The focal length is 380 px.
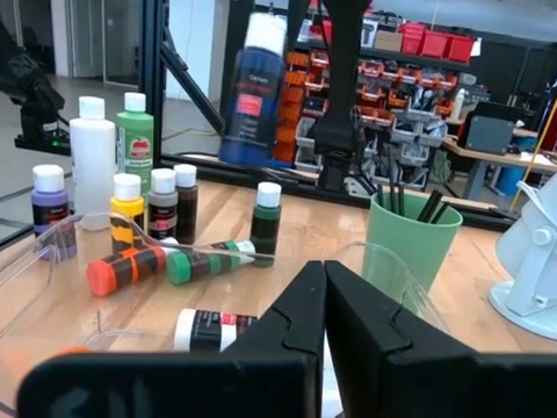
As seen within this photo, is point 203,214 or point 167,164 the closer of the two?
point 203,214

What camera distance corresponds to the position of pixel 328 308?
88mm

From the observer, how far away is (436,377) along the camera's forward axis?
0.04m

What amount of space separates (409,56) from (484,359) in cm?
224.4

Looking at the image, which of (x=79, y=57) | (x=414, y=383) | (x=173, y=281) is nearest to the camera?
(x=414, y=383)

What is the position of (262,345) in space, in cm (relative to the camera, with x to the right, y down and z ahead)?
(-0.2, 2.2, 6.0)

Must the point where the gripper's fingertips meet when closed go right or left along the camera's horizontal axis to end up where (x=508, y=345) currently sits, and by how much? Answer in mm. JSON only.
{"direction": "right", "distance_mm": 224}

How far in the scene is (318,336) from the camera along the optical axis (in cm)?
6.4

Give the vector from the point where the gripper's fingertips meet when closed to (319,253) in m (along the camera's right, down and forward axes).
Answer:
(0.044, 0.042, 0.405)

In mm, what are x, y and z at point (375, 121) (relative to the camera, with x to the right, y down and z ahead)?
(551, -497, 2131)

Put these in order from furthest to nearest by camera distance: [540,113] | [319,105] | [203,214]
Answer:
[540,113], [319,105], [203,214]

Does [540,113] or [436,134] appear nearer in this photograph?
[436,134]

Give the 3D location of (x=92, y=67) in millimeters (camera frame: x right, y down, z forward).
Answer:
(-2485, -1884, 5056)

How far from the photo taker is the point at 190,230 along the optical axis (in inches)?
18.88

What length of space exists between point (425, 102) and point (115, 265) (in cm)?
204.9

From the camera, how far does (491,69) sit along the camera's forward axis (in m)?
3.62

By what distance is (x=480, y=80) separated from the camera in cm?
365.7

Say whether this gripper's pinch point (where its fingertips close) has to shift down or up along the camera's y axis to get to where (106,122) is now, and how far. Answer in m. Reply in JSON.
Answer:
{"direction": "up", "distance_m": 0.123}

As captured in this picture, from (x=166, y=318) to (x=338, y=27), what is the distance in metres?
0.46

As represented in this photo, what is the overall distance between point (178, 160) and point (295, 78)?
183.4 cm

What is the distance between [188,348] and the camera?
29.1 centimetres

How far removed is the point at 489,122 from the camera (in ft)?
6.32

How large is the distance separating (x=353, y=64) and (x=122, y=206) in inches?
15.77

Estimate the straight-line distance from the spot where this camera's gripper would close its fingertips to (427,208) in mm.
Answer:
236

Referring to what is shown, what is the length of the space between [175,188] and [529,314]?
42.8cm

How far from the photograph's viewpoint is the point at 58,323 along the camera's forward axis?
0.33 m
